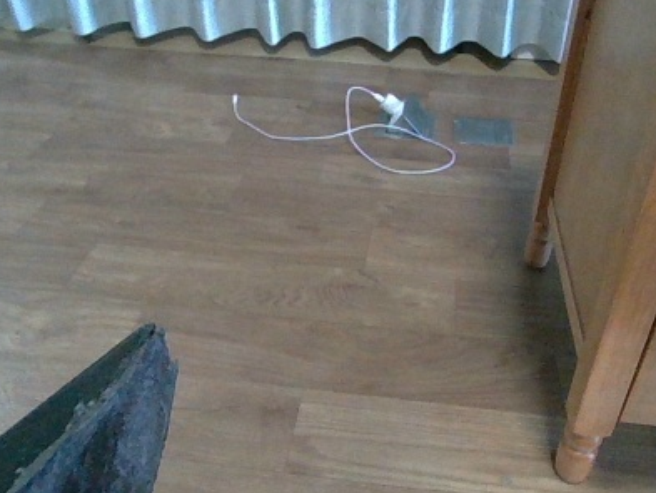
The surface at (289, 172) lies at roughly 1.2 m from the camera.
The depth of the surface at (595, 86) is 0.7 m.
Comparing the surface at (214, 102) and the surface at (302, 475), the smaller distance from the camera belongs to the surface at (302, 475).
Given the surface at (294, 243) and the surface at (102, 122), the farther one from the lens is the surface at (102, 122).
